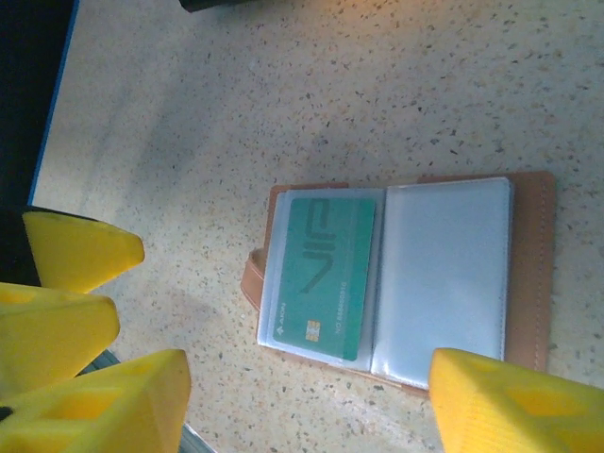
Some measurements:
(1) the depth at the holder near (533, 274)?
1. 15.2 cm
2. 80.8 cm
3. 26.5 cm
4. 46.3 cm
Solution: 1
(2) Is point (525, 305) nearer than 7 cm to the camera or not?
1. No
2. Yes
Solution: 1
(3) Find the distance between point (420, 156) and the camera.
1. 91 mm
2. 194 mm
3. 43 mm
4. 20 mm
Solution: 2
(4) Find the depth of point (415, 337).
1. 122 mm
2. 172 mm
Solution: 2
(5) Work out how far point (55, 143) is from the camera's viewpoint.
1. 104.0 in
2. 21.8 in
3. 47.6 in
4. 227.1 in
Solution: 2
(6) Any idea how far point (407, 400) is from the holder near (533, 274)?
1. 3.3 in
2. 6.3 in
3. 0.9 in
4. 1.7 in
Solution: 1
